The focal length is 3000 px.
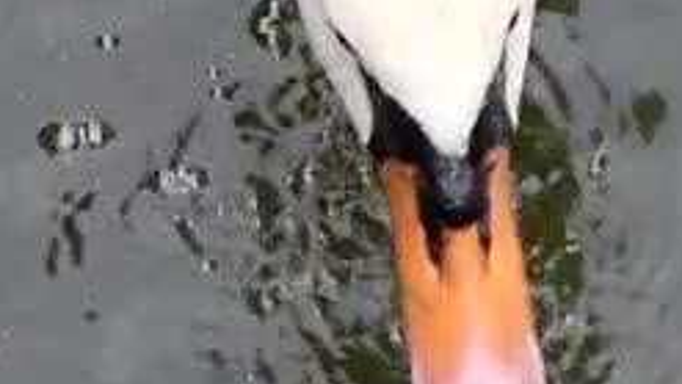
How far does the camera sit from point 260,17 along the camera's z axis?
182 inches

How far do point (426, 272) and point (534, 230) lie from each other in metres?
0.58

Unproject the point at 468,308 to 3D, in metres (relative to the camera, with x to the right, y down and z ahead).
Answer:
(0.16, 0.15, 3.88)

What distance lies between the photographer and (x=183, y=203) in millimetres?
4485

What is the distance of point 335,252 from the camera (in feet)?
14.4

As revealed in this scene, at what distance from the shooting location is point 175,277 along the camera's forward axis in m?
4.43

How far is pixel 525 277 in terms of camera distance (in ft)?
13.8

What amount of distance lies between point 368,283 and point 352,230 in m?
0.09

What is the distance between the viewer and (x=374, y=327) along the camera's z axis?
14.3ft

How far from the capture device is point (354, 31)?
3781mm

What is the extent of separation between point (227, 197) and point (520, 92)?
48 centimetres

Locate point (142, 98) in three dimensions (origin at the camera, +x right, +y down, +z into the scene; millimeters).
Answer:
(-303, -143, 4583)

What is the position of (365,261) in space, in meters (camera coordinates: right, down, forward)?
(0.04, 0.10, 4.38)

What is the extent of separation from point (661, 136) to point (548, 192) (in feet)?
0.68

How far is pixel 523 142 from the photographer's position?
4.51 metres

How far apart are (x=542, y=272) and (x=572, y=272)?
0.15 ft

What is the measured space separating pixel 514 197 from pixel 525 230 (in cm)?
15

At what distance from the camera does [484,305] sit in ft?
12.7
